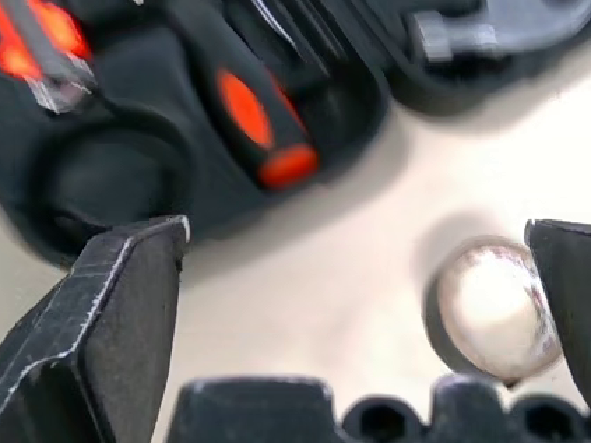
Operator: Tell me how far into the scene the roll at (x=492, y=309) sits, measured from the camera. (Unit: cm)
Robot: around 18.3 centimeters
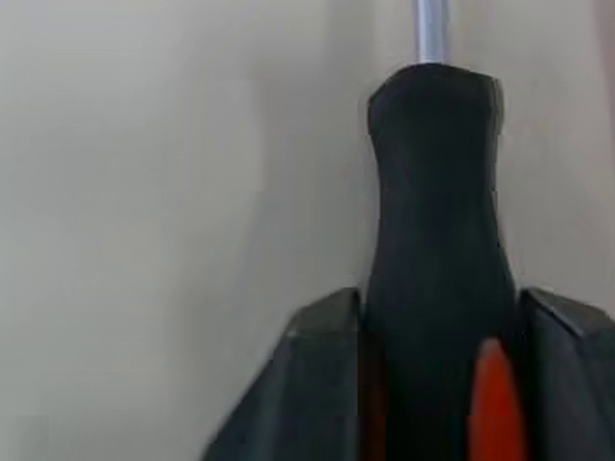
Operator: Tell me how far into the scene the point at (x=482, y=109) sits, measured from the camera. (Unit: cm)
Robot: around 9.4 centimeters
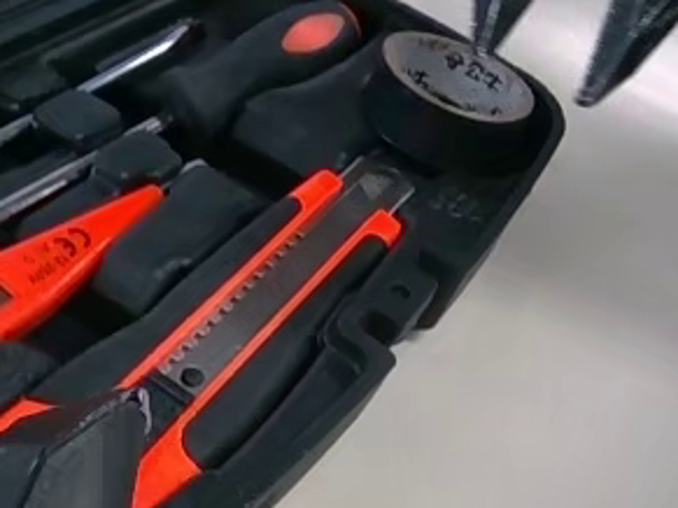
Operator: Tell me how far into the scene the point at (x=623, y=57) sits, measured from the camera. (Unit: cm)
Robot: around 24.5 centimeters
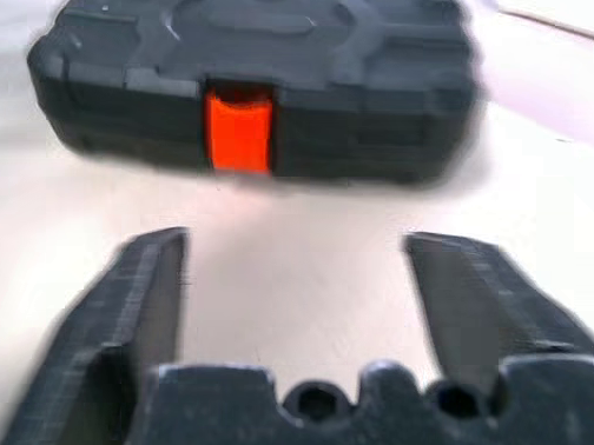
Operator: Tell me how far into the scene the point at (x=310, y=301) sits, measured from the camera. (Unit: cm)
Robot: around 18.4 centimeters
